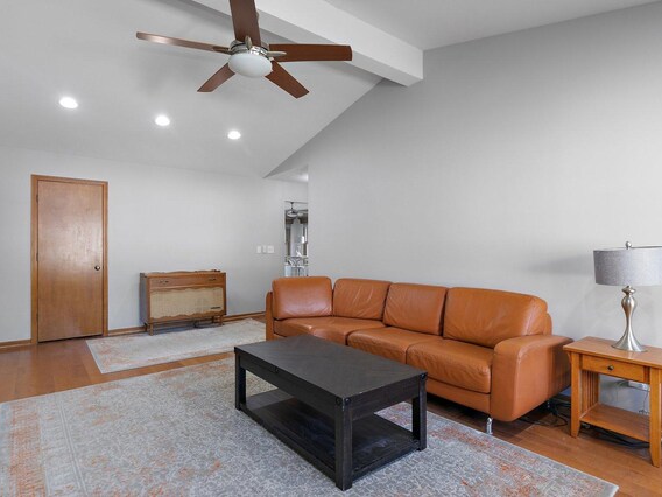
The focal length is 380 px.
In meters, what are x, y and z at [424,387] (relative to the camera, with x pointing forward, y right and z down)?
(2.26, 0.54, 0.81)

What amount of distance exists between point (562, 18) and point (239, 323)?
5196mm

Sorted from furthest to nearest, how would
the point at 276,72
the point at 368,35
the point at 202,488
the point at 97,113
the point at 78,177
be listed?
the point at 78,177, the point at 97,113, the point at 368,35, the point at 276,72, the point at 202,488

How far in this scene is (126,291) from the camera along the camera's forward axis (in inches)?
208

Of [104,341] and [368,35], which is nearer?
[368,35]

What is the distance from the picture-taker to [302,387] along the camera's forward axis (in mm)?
2140

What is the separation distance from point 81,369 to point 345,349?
109 inches

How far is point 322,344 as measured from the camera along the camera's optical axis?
2878 mm

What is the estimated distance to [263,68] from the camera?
2494 mm

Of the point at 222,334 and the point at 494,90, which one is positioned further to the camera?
the point at 222,334

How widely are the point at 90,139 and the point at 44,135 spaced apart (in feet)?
1.51

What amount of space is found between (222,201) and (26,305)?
115 inches

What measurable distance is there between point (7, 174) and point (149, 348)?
2677mm

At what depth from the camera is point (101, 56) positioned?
3.35 metres

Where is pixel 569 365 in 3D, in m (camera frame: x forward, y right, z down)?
(2.90, 1.75, 0.86)

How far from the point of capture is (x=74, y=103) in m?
3.88

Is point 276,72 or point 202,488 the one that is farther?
point 276,72

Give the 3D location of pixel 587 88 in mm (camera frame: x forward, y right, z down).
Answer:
(2931, 1901, -1189)

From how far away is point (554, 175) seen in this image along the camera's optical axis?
10.2ft

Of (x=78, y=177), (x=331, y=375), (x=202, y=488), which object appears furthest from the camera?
(x=78, y=177)

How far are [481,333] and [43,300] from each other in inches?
199

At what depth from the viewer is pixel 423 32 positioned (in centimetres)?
348

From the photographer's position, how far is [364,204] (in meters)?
4.73
